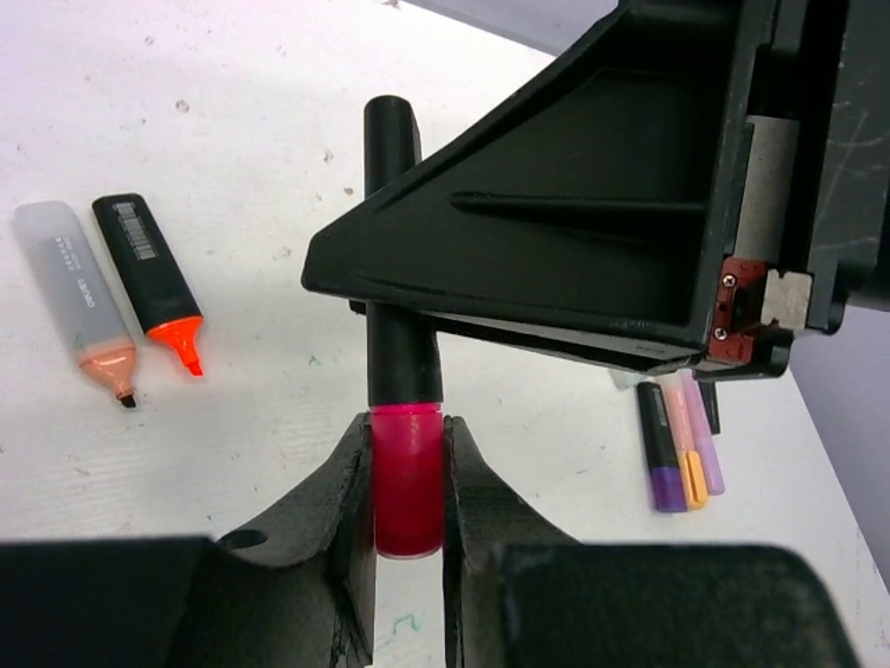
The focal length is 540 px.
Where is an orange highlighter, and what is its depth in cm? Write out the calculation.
Location: (156, 285)
Edges: (113, 197), (197, 375)
Size in pixels = √((197 − 113)² + (375 − 197)²) = 197 px
True size ≈ 9.8 cm
Distance from the camera = focal length × true size ÷ size in pixels = 540 × 9.8 ÷ 197 = 26.9 cm
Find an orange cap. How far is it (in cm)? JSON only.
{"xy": [177, 333], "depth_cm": 25.5}
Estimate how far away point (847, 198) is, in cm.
8.4
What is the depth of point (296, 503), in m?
0.089
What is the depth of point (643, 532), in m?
0.400
